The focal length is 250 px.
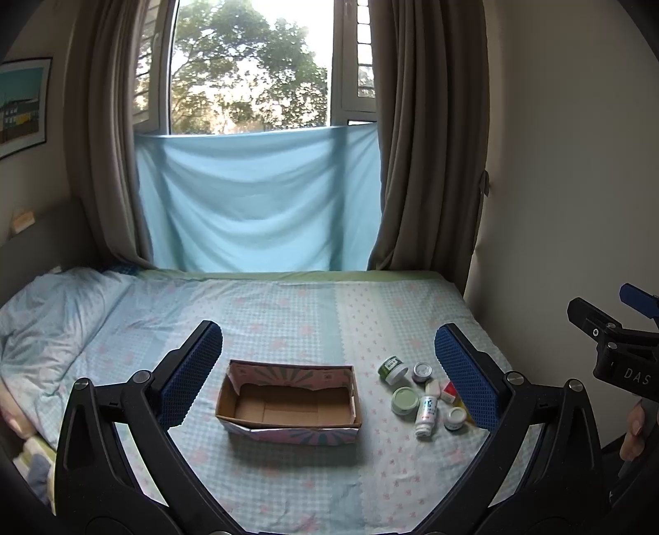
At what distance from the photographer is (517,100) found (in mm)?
637

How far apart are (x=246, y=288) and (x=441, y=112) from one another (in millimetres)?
1057

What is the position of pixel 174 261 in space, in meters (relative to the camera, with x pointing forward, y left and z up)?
(1.306, 0.914, -0.054)

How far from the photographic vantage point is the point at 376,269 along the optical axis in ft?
3.891

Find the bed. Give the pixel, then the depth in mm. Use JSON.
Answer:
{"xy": [288, 313], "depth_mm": 877}

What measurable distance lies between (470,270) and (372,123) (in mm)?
842

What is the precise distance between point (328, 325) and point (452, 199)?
745 millimetres

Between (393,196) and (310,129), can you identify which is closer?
(393,196)

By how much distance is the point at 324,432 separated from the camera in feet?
1.417

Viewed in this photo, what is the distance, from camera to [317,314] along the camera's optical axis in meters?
0.874

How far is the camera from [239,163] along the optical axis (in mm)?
1096

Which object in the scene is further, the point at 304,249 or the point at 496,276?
the point at 304,249

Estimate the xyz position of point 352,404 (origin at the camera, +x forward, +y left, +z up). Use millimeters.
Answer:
(510, -54, -354)

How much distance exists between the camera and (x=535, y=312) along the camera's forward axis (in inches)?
25.60

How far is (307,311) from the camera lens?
88.8 cm

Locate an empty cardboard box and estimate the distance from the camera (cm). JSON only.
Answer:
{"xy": [288, 405], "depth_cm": 55.3}

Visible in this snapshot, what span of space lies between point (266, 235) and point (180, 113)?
0.811 m

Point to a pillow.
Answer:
[49, 313]

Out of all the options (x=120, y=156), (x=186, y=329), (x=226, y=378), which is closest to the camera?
(x=226, y=378)

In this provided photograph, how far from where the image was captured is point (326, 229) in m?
1.258
